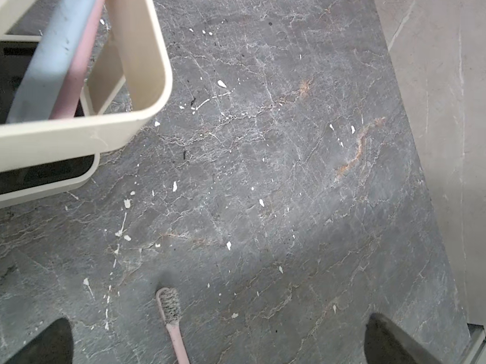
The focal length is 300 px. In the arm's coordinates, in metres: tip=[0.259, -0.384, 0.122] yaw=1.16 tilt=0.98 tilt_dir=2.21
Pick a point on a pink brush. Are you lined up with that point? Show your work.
Pink brush: pixel (166, 295)
Where the gripper would land if lowered vertically: (115, 311)
Error right in the image ≈ 0.033 m
Error up in the image ≈ 0.008 m
Image right, in the arm's axes = (cos(yaw), sin(yaw)) = (cos(1.16), sin(1.16)) = (0.399, 0.917)
Image up, in the arm's axes = (-sin(yaw), cos(yaw)) = (-0.917, 0.399)
Move = error right × image right + error up × image up = 0.033 × (0.399, 0.917) + 0.008 × (-0.917, 0.399) = (0.006, 0.033) m
Goal = tip + move = (0.259, -0.384) + (0.006, 0.033) = (0.265, -0.351) m
Distance to move = √(0.006² + 0.033²) = 0.034 m
Lined up (within 0.02 m)? 0.034 ≥ 0.02, so no
